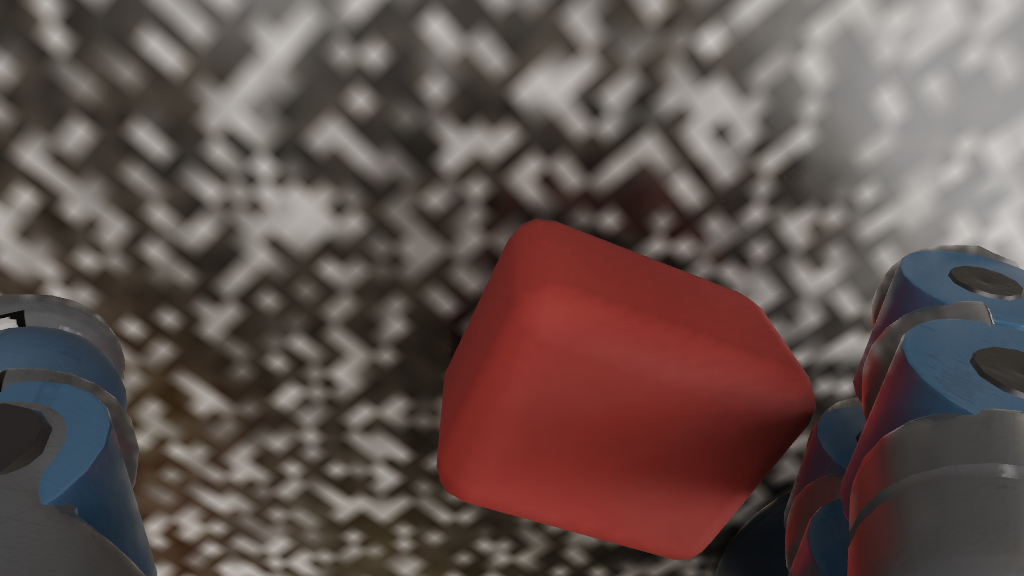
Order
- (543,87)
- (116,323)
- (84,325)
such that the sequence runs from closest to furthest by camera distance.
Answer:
(84,325), (543,87), (116,323)

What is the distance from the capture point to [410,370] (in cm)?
15.6

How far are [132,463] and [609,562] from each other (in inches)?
5.56

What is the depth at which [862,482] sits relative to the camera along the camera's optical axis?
2.69 inches

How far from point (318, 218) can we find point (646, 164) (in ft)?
0.221

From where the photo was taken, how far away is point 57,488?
6.7 cm

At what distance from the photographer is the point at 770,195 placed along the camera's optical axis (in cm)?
13.7

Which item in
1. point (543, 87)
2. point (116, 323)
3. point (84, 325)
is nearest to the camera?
point (84, 325)

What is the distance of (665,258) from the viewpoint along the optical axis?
143 mm

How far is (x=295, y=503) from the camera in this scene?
17.6cm

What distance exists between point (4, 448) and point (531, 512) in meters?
0.083

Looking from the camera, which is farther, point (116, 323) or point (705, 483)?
point (116, 323)

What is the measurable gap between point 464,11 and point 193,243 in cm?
7.3

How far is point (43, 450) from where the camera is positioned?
0.071m

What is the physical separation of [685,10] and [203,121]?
0.091m

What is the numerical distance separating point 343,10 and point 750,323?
9.4 cm

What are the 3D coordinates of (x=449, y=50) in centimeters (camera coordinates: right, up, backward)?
(-1.1, 4.3, -12.1)

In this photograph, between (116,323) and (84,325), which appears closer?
(84,325)

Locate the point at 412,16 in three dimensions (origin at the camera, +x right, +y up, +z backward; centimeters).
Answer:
(-1.8, 4.8, -11.8)

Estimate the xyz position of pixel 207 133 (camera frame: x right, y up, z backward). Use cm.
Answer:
(-5.8, 2.9, -12.7)

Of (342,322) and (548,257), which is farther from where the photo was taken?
(342,322)

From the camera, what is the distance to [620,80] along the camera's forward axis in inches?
4.90

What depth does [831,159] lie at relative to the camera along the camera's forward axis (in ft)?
0.438
